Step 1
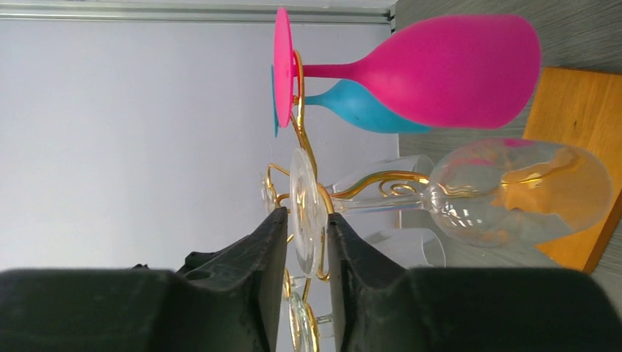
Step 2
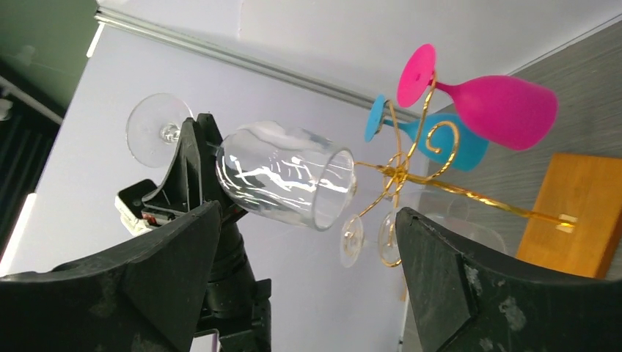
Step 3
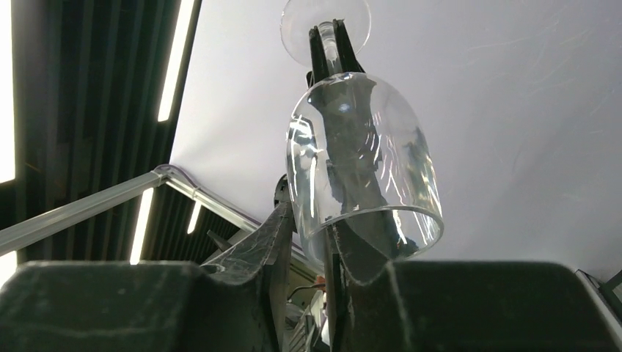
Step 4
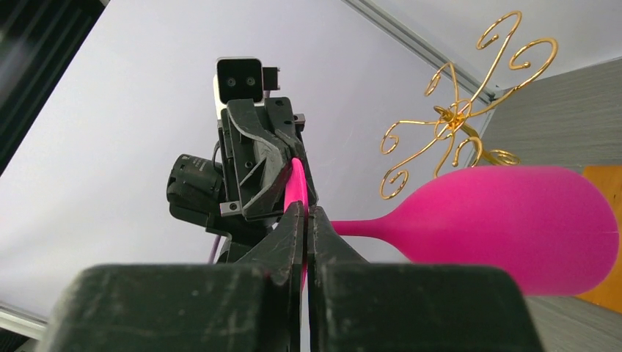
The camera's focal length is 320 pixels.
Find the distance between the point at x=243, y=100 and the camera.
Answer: The camera is 270 millimetres from the point at x=243, y=100.
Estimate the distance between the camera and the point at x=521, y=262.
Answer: It's roughly 151 millimetres from the lens.
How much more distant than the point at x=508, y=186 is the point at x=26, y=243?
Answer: 490 millimetres more distance.
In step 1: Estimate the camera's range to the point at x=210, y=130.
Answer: I'd estimate 724 millimetres.
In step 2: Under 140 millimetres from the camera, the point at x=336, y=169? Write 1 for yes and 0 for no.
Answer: 0
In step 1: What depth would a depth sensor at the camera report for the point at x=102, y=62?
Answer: 651 millimetres or so.
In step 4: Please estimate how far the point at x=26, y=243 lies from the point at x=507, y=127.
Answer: Best guess: 1103 millimetres.
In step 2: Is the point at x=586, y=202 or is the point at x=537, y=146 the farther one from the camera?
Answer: Probably the point at x=537, y=146.
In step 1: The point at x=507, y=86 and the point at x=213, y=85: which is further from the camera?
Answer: It would be the point at x=213, y=85.
